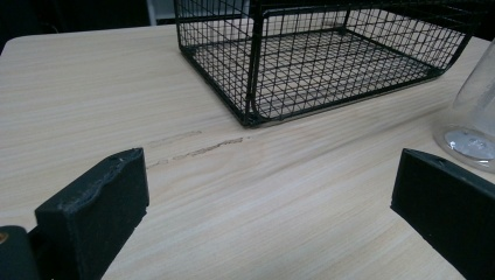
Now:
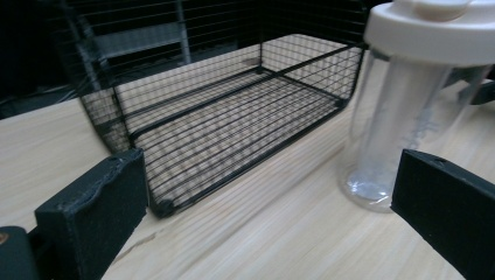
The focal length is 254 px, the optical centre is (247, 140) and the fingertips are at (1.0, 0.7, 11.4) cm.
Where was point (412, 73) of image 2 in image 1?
out of view
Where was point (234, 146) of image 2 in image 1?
[320, 83]
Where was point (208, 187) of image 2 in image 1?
[296, 110]
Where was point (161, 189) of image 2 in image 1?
[250, 102]
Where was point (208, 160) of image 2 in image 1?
[295, 89]
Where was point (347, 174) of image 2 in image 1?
[444, 132]
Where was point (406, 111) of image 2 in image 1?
out of view
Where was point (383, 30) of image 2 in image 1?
out of view
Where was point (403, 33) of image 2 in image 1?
out of view
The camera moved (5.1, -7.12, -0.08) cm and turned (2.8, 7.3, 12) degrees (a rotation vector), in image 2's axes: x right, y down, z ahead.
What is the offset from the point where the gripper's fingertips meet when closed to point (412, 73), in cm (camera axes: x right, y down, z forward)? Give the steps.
In image 1: out of view, so can't triangulate
Depth ≈ 15.9 cm
Right of the camera = (x − centre x) × depth / focal length = (412 − 247) × 15.9 / 254 = 10.3 cm
Down from the camera = (y − centre y) × depth / focal length = (73 − 140) × 15.9 / 254 = -4.2 cm
Offset = (right, down, depth) − fingertips = (10.3, -4.2, 15.9) − (1.0, 0.7, 11.4) = (9.3, -4.9, 4.5) cm
If I closed now, would that point be between the fingertips? no
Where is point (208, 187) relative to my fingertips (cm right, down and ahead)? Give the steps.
In image 1: (296, 110)
Lens distortion: small
With the camera's turn undone = (296, 110) rotated by (-2.8, -7.3, -12) degrees = (257, 117)
Shift in y = 117 − 187 = -70 px
Pixels from centre = 117 − 140 = -23 px
Depth = (focal length × move down − pixels from centre × move ahead) / shift = (254 × (-7.12) − (-23) × (-0.08)) / (-70) = (-1808.48 − 1.84) / (-70) = -1810.32 / (-70) = 25.9 cm
Right of the camera = (x − centre x) × depth / focal length = (208 − 247) × 25.9 / 254 = -4.0 cm
Down from the camera = (y − centre y) × depth / focal length = (187 − 140) × 25.9 / 254 = 4.8 cm
Offset = (right, down, depth) − fingertips = (-4.0, 4.8, 25.9) − (1.0, 0.7, 11.4) = (-5.0, 4.1, 14.5) cm
If I closed now, would that point be between the fingertips? no
